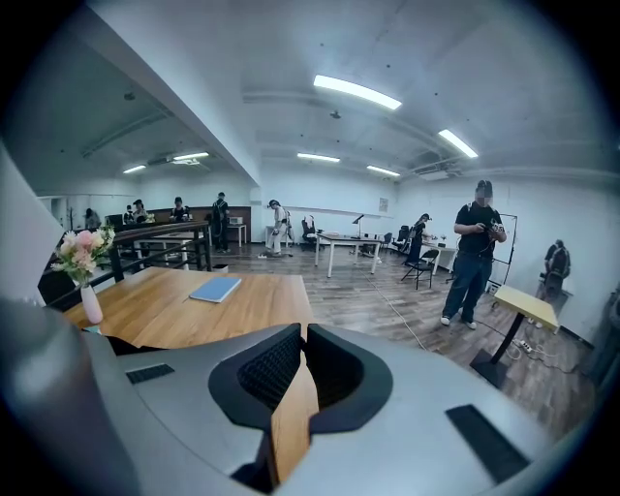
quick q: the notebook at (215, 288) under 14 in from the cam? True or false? false
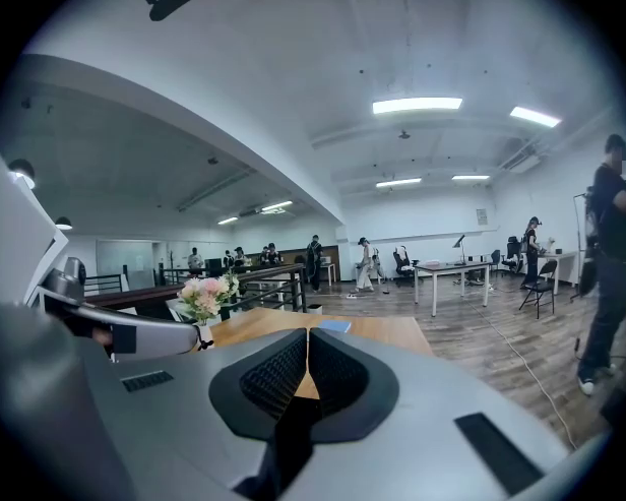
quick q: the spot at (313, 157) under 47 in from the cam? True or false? false
